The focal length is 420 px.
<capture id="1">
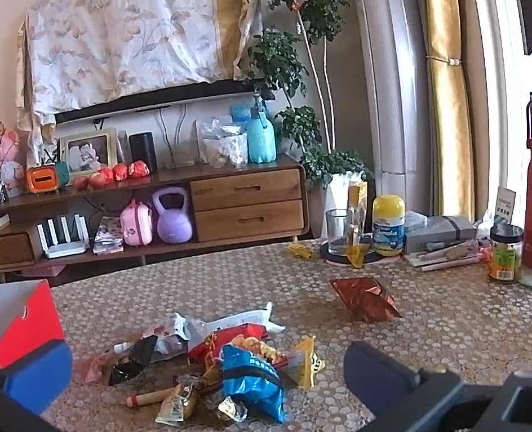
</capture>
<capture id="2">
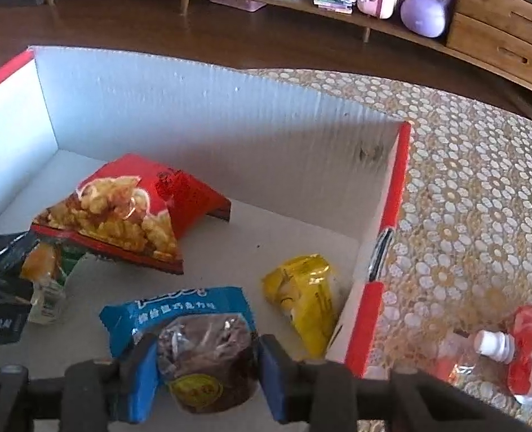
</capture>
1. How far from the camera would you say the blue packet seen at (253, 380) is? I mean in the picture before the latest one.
Roughly 1.3 feet
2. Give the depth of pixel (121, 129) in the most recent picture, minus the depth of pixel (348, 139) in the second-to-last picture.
-5.8 feet
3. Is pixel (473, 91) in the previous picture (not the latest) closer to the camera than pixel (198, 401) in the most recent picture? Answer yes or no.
No
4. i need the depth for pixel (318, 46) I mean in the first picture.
Roughly 6.3 feet
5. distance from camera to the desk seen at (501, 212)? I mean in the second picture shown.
Roughly 1.1 feet
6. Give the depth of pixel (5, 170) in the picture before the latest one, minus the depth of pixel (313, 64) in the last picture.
1.5 feet
